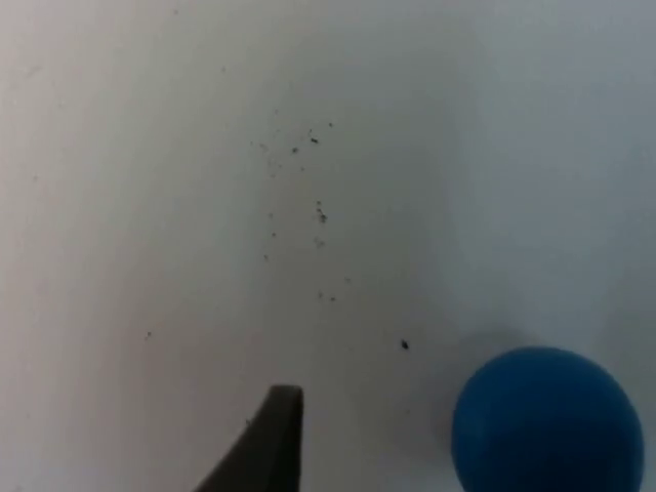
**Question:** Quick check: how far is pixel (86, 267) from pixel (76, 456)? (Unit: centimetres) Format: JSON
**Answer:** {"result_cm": 5.3}

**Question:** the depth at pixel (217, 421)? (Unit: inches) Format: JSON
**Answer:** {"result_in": 6.9}

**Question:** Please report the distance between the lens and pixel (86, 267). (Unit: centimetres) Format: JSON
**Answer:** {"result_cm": 17.6}

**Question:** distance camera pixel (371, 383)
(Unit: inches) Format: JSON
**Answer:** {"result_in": 6.8}

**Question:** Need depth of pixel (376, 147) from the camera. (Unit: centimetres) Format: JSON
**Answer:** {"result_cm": 17.6}

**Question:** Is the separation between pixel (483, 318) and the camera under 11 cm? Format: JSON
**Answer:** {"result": false}

